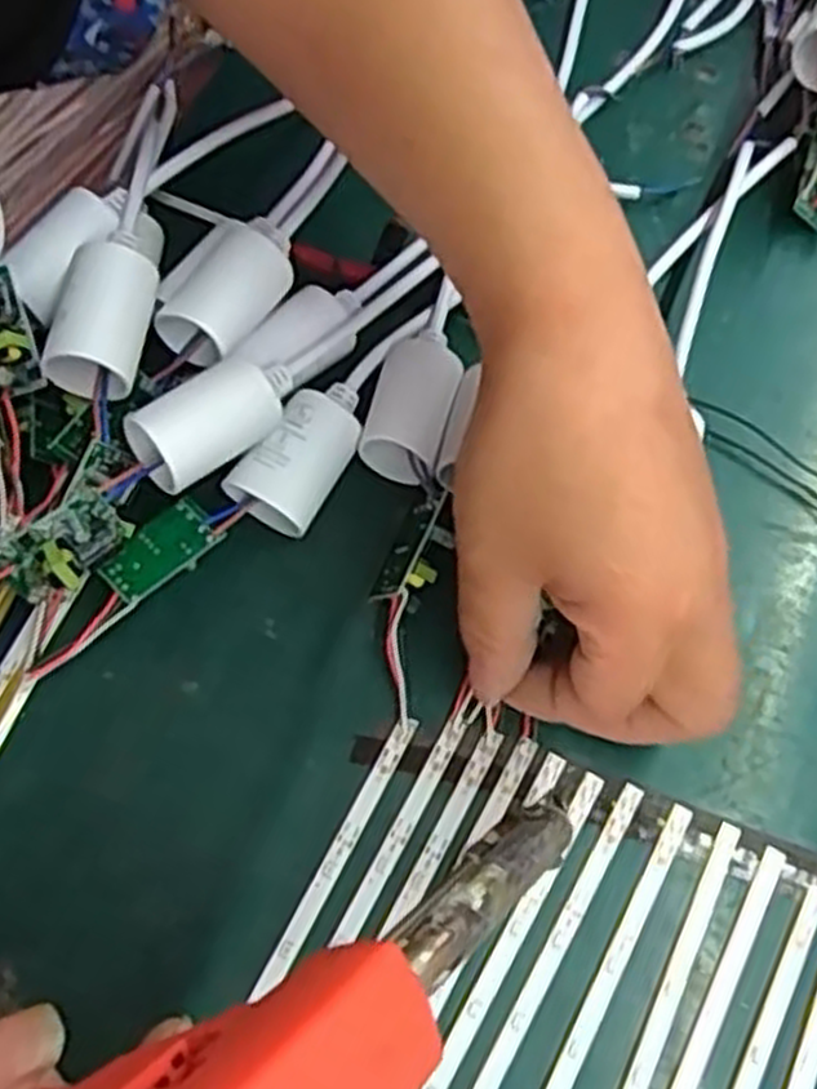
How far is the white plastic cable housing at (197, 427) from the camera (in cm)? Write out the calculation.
Opposite edges: (144, 466), (289, 375)
Real span: about 5.3 cm
Span in pixels = sqrt((289 - 144)^2 + (466 - 375)^2) = 171 px
Focal length: about 1010 px
Distance = focal length * real span / span in pixels = 1010 * 5.3 / 171 = 31.3 cm
